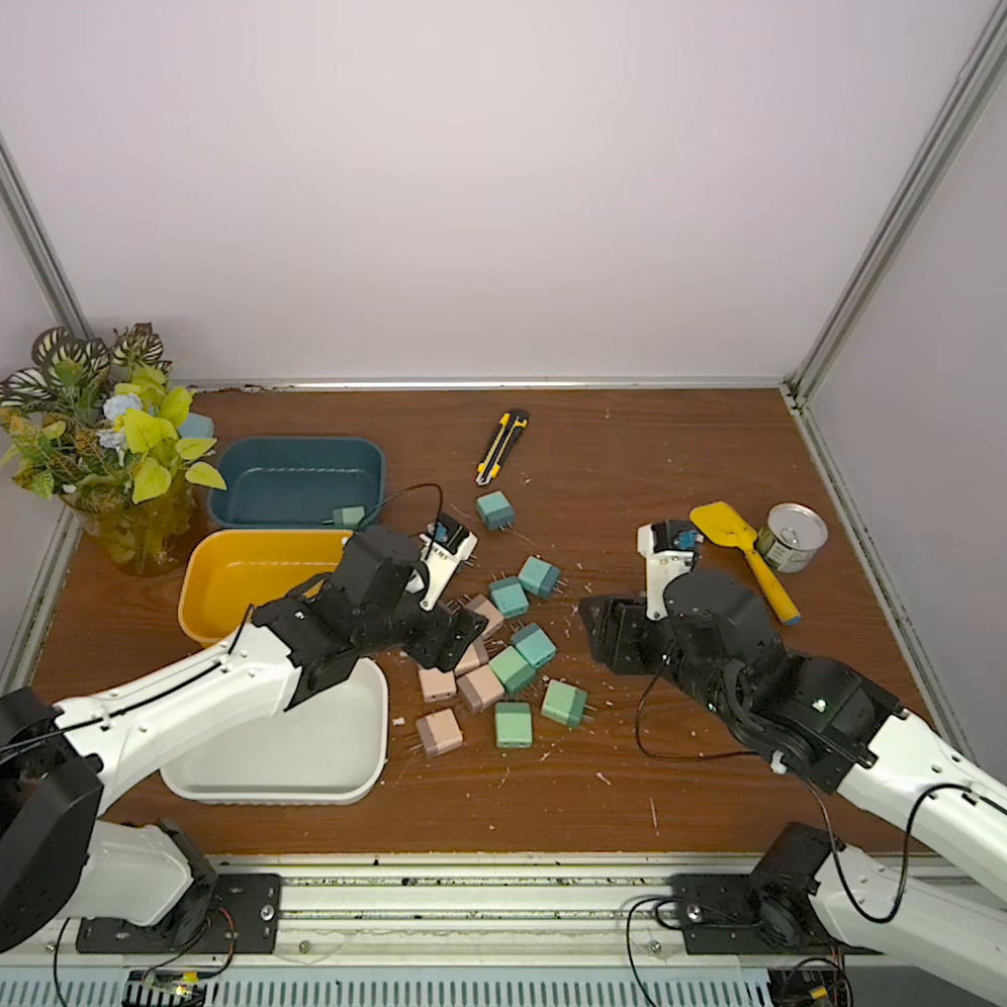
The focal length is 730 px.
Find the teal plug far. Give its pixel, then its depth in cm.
(496, 510), 104.1 cm
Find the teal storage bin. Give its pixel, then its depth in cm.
(267, 480), 110.5 cm
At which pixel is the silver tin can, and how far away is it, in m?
(793, 532), 0.975 m
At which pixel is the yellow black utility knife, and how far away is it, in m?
(511, 426), 1.156 m
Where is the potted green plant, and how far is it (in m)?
(111, 435), 0.826 m
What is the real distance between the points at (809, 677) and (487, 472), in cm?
61.4
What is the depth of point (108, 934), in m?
0.74
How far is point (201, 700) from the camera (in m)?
0.52
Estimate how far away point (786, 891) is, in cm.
63.9
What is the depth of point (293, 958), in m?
0.73
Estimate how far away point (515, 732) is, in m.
0.84
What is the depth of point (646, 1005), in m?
0.70
